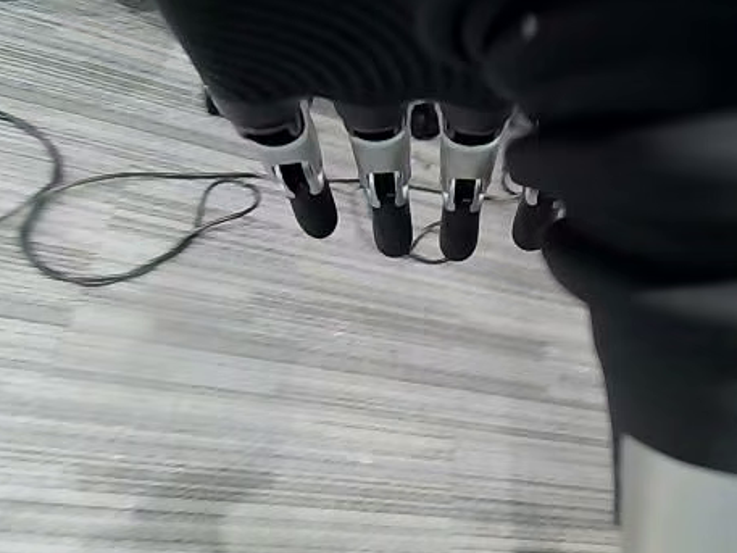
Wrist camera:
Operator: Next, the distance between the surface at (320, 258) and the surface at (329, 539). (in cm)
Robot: It comes to 35.0 cm.
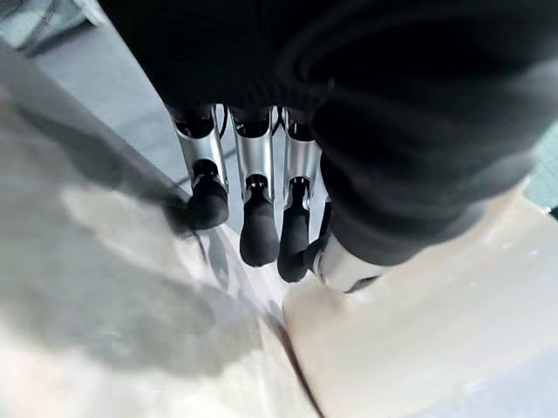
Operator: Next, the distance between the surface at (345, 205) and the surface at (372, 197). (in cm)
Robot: It comes to 0.9 cm.
